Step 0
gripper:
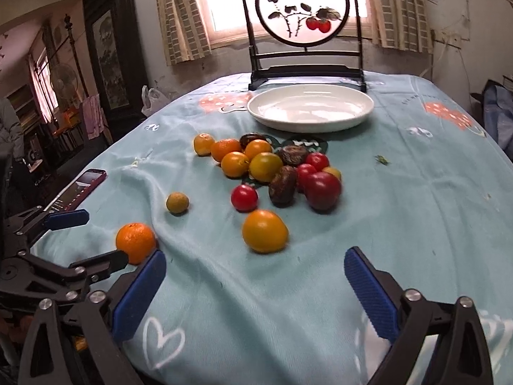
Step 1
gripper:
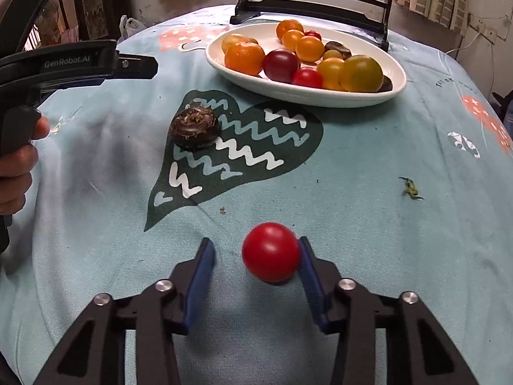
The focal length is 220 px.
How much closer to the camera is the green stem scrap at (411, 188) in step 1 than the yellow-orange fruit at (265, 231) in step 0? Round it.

4 cm

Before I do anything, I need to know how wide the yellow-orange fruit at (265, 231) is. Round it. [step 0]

4 cm

